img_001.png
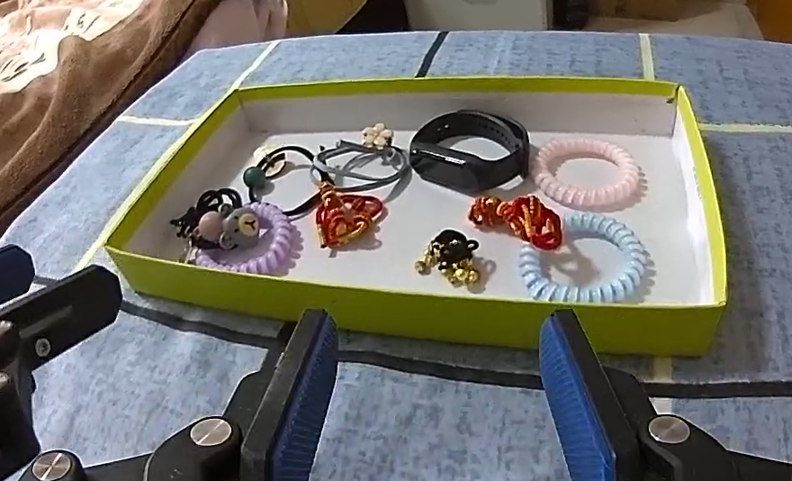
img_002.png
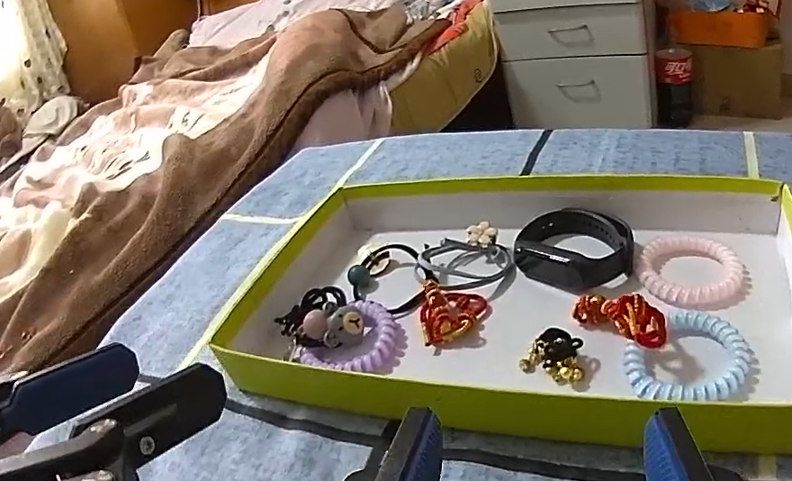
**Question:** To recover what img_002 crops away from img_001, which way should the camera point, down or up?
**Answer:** down

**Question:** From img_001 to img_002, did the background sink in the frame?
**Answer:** yes

